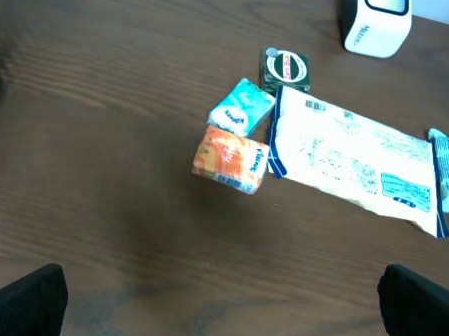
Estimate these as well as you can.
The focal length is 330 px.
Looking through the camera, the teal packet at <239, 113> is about 370 mm away.
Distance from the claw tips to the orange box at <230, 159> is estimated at 254 mm.
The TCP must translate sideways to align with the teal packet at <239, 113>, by 21 mm right.
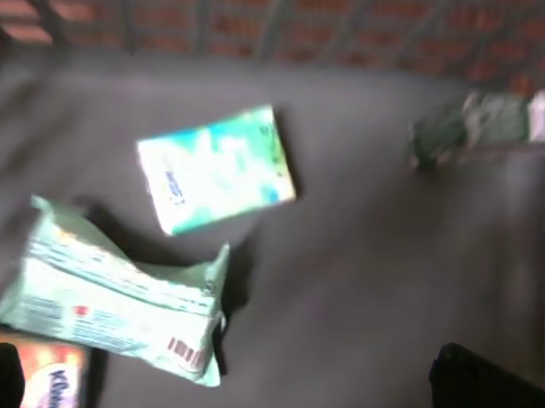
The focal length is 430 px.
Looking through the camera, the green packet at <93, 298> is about 205 mm away.
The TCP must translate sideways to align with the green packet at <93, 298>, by 62 mm left.
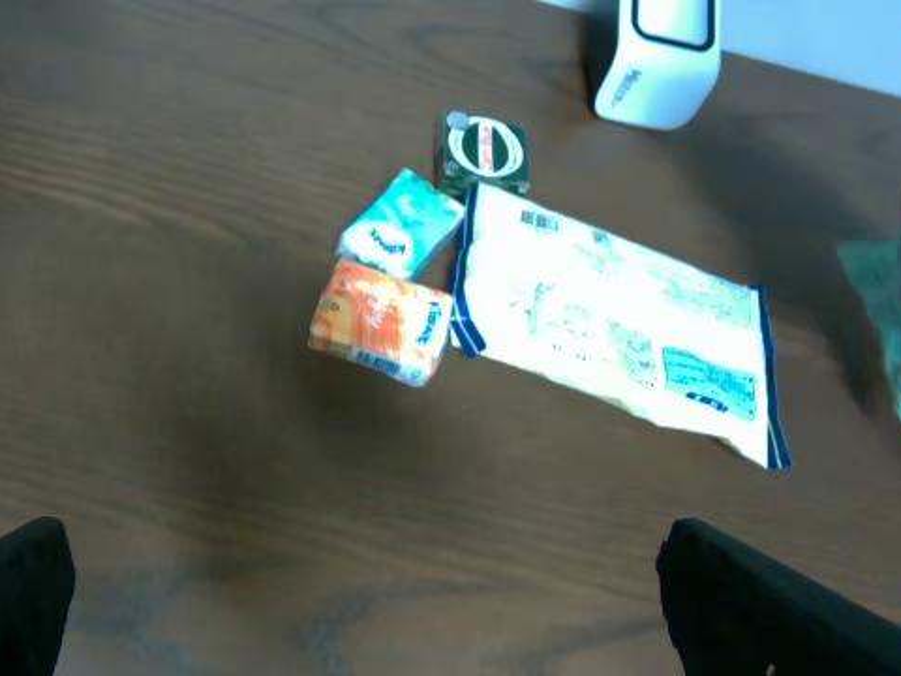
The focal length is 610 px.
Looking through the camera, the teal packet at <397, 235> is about 370 mm away.
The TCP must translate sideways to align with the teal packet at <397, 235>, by 21 mm right.
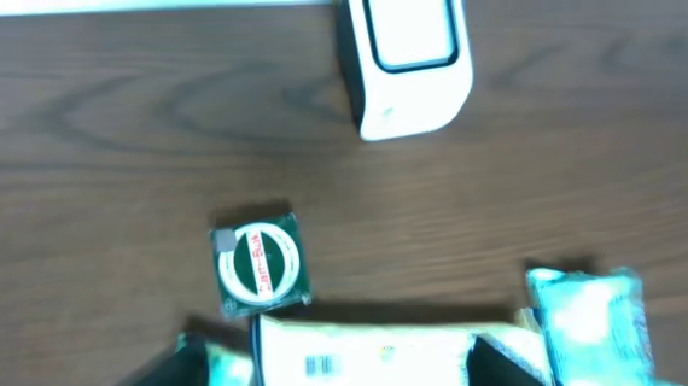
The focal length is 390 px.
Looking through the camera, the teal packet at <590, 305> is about 299 mm away.
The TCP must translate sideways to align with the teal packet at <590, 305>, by 197 mm right.
